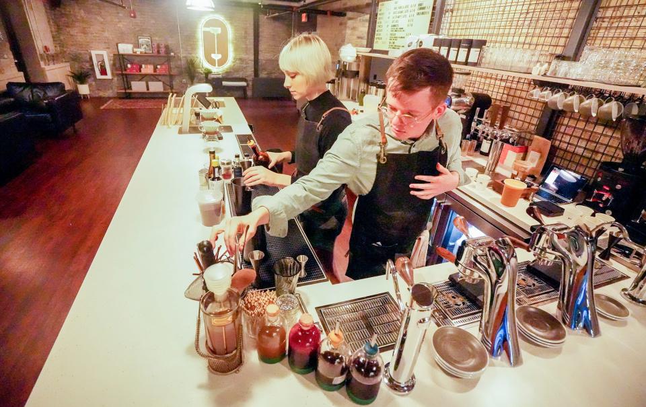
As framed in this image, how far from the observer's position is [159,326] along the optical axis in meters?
1.03

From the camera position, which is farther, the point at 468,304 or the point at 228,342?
the point at 468,304

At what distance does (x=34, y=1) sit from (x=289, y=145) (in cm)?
755

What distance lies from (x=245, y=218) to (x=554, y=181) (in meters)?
2.34

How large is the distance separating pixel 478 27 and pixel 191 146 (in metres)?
2.99

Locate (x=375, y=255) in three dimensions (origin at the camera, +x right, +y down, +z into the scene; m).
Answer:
(0.27, 0.26, 1.58)

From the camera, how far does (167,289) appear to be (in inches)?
46.9

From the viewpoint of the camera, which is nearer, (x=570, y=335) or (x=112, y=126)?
(x=570, y=335)

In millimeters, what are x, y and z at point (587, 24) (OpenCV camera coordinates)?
(1825, -1233, 2172)

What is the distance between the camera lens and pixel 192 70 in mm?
9844

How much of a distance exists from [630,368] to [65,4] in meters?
12.4

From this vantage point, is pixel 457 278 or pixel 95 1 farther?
pixel 95 1

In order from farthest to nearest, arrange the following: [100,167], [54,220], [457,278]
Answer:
[100,167]
[54,220]
[457,278]

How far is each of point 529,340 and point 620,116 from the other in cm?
185

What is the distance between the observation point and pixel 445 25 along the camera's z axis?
11.8ft

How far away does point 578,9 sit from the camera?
89.4 inches

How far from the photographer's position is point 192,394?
2.75ft

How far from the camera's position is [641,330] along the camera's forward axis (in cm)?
116

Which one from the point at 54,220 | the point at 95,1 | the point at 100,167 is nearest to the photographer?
the point at 54,220

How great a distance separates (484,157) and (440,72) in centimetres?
221

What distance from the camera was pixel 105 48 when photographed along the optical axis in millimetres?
9109

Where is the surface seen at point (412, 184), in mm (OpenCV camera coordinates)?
(375, -79, 1316)

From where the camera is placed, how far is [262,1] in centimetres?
936
